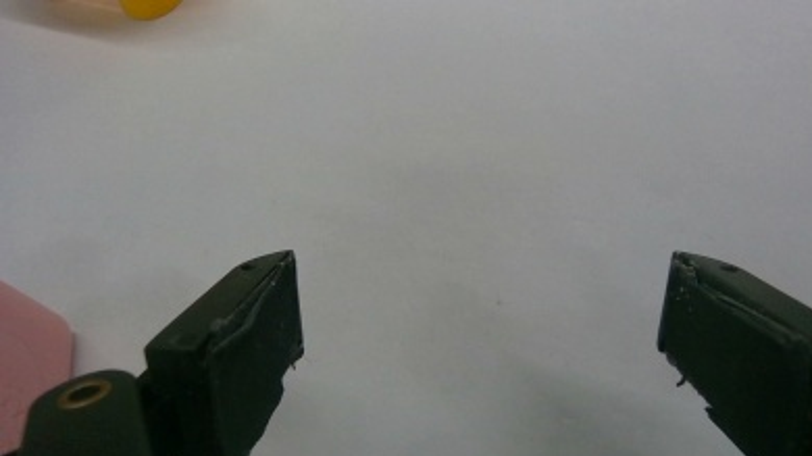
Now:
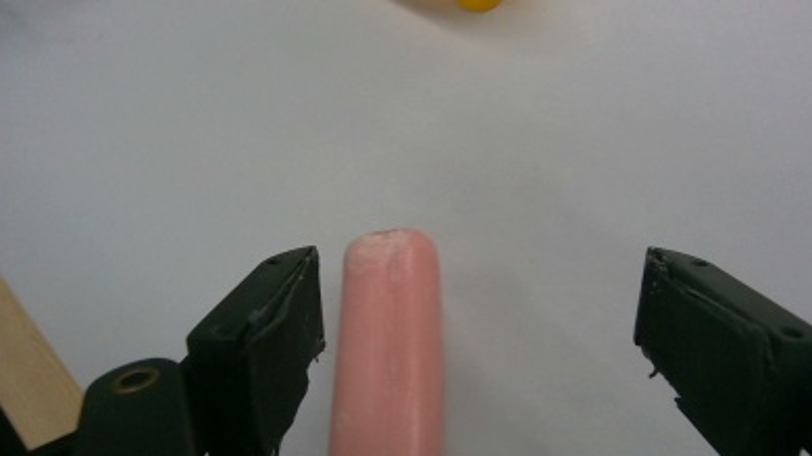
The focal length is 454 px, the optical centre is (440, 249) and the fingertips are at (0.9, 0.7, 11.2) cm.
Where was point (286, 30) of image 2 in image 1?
out of view
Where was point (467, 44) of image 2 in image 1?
[145, 52]
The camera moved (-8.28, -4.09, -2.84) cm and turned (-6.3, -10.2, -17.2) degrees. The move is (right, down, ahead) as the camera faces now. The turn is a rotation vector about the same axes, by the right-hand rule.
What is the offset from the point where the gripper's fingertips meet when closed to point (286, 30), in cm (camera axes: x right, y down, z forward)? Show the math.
Same point in image 1: out of view, so can't triangulate
Estimated depth ~ 26.4 cm
Right of the camera ~ -9.0 cm
Down from the camera ~ -12.9 cm
Offset = (right, down, depth) - fingertips = (-9.0, -12.9, 26.4) - (0.9, 0.7, 11.2) = (-9.9, -13.6, 15.2) cm
Between the fingers? no
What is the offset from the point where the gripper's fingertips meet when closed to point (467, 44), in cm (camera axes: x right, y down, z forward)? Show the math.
Same point in image 1: (145, 52)
Lens distortion: small
With the camera's turn undone = (145, 52) rotated by (6.3, 10.2, 17.2) degrees = (308, -57)
Parallax in x = 308 - 467 = -159 px
Pixels from centre = 308 - 440 = -132 px
Depth = (focal length * move right - pixels from centre * move ahead) / parallax = (454 * (-8.28) - (-132) * (-2.84)) / (-159) = (-3759.12 - 374.88) / (-159) = -4134 / (-159) = 26.0 cm
Right of the camera = (x - centre x) * depth / focal length = (467 - 440) * 26.0 / 454 = 1.5 cm
Down from the camera = (y - centre y) * depth / focal length = (44 - 249) * 26.0 / 454 = -11.7 cm
Offset = (right, down, depth) - fingertips = (1.5, -11.7, 26.0) - (0.9, 0.7, 11.2) = (0.6, -12.4, 14.8) cm
Between the fingers? no
